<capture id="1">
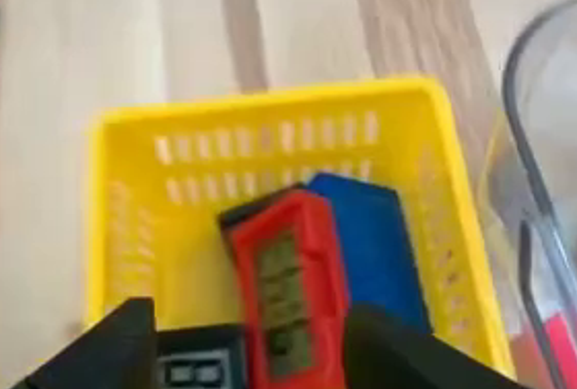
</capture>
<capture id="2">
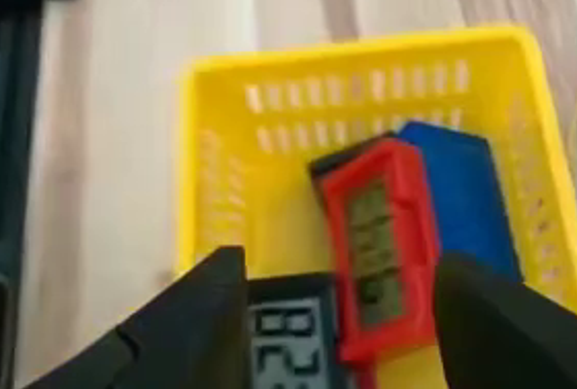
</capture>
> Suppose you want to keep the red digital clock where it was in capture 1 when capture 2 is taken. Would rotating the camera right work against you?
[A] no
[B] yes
A
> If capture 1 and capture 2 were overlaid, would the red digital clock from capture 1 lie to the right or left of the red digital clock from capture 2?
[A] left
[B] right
A
